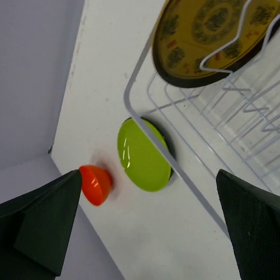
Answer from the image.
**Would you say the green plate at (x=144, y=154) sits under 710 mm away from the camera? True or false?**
true

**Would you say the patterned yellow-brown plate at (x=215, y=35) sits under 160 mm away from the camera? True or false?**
false

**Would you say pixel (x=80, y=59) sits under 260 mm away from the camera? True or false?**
false

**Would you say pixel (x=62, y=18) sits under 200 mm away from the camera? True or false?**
false

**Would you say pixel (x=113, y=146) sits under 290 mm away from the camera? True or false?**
false

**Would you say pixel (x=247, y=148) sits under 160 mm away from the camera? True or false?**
false

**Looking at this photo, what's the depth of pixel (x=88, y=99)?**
The camera sees pixel (x=88, y=99) at a depth of 580 mm.

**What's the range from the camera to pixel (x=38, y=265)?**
Along the camera's viewing axis, pixel (x=38, y=265) is 94 mm out.

